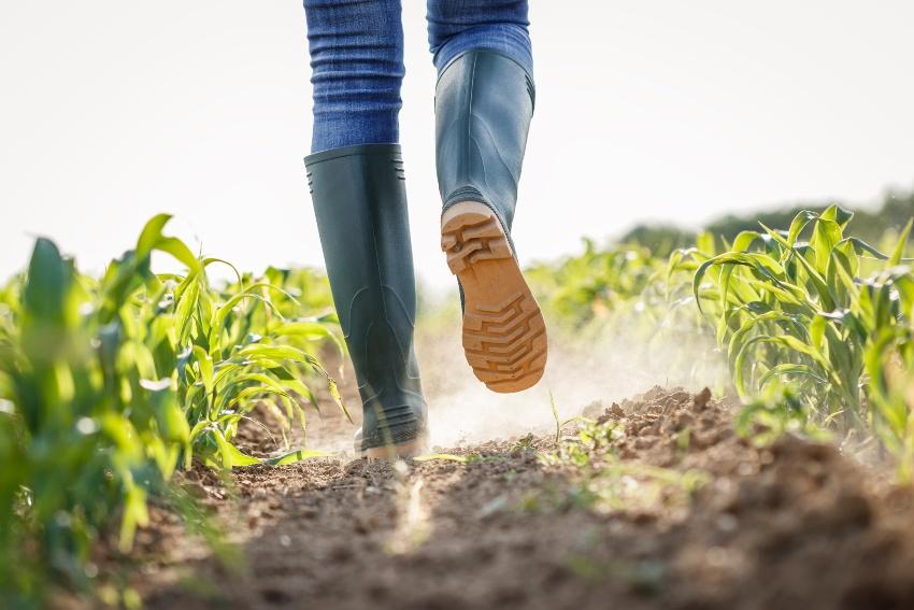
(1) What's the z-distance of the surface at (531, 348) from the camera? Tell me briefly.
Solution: The z-distance from the camera to the surface at (531, 348) is 1646 millimeters.
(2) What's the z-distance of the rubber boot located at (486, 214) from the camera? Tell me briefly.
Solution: The z-distance from the camera to the rubber boot located at (486, 214) is 1557 millimeters.
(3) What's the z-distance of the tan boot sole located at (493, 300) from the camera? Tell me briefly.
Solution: The z-distance from the camera to the tan boot sole located at (493, 300) is 1606 millimeters.
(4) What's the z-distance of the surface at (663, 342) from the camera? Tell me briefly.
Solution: The z-distance from the camera to the surface at (663, 342) is 2090 millimeters.
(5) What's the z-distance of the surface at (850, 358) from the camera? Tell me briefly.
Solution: The z-distance from the camera to the surface at (850, 358) is 1437 millimeters.
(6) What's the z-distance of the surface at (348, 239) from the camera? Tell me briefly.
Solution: The z-distance from the camera to the surface at (348, 239) is 1713 millimeters.
